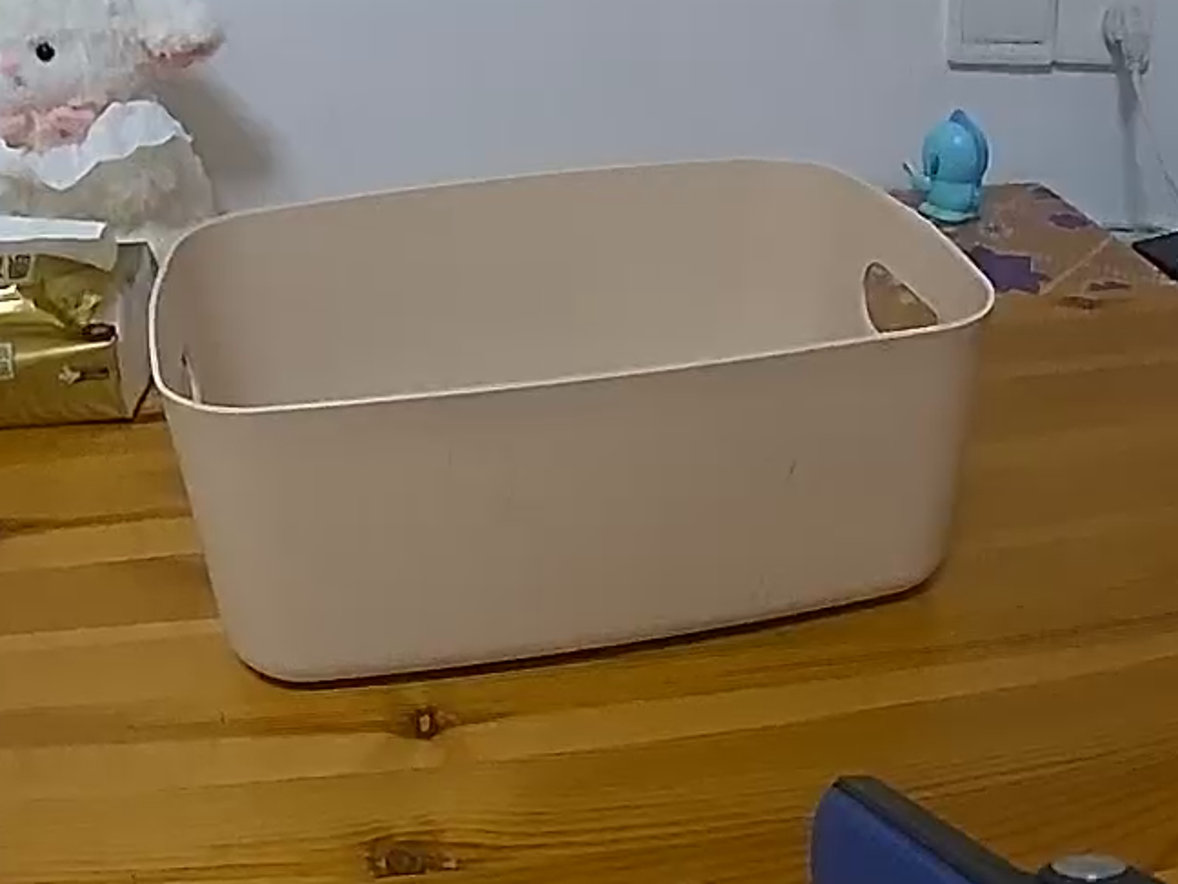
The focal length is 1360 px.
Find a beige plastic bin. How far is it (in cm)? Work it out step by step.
Location: (562, 442)
Opposite edges: (178, 463), (978, 359)
Apparent size = sqrt((978 - 178)^2 + (463 - 359)^2) = 807 px
True size: about 26.2 cm
Depth = focal length * true size / apparent size = 1360 * 26.2 / 807 = 44.2 cm
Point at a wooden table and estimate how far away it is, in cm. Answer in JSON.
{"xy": [580, 817], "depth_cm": 40.2}
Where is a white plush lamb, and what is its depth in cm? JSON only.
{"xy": [77, 95], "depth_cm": 70.7}
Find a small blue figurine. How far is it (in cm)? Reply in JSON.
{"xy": [953, 164], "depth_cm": 79.6}
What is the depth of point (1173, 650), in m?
0.433
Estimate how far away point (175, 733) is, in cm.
45.3
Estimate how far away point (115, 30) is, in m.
0.709
